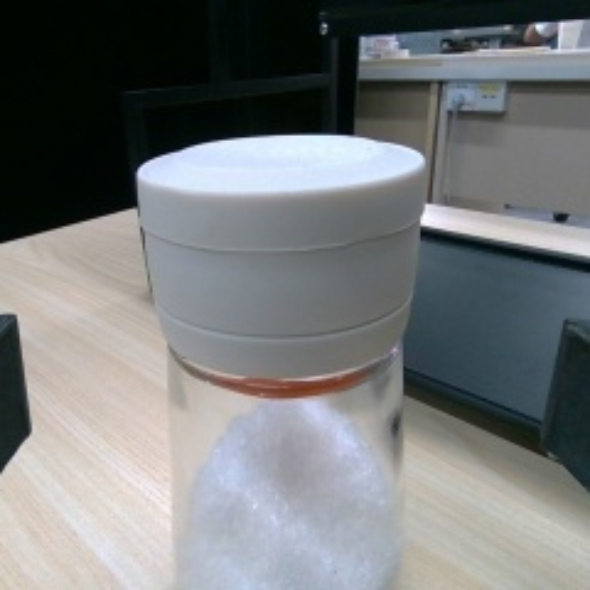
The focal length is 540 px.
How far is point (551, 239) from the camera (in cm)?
47.5
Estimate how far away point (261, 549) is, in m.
0.120
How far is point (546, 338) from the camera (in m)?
0.312
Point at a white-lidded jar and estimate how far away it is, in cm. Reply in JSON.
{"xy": [281, 215], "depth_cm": 8.9}
